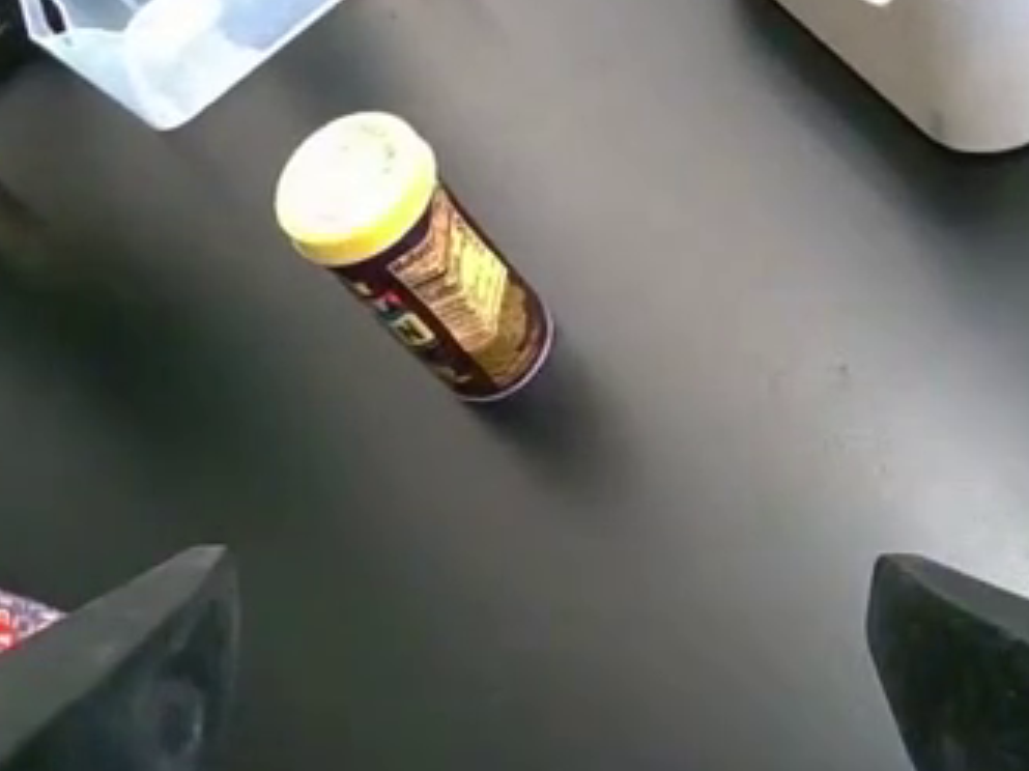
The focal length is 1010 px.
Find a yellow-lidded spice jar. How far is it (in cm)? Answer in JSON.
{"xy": [371, 216], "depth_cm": 29.3}
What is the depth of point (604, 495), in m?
0.345
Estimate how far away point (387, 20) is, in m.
0.516
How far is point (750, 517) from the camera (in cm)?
31.8
